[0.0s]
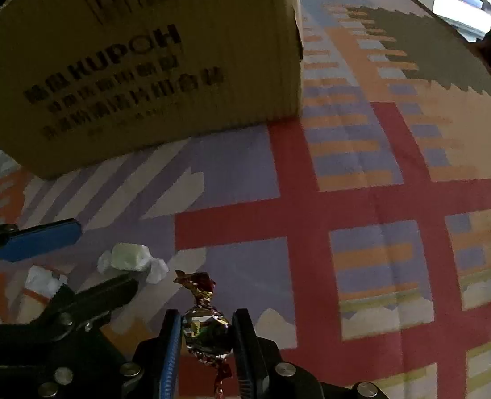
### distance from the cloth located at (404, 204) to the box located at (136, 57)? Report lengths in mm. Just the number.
179

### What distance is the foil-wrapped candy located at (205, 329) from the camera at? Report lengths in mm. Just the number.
103

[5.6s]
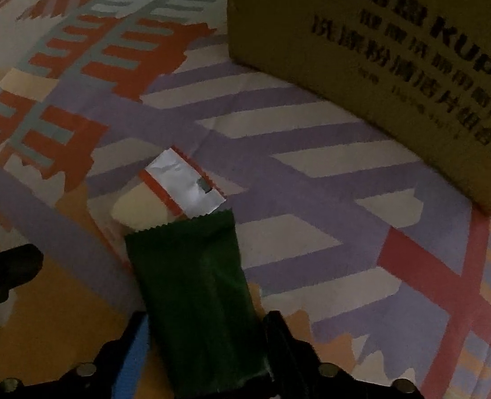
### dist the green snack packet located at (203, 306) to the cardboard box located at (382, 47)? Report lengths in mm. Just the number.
153

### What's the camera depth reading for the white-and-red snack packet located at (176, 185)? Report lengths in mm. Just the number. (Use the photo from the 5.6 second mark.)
136

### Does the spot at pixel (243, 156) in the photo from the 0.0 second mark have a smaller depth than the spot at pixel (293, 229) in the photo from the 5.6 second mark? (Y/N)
N

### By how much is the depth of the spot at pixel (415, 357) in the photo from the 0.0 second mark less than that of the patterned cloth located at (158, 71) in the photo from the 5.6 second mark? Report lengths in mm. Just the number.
63

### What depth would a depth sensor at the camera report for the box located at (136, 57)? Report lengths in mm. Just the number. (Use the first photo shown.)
125

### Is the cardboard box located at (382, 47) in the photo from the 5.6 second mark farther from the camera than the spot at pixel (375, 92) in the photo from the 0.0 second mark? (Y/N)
N

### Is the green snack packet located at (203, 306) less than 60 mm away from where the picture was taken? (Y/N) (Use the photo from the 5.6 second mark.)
N

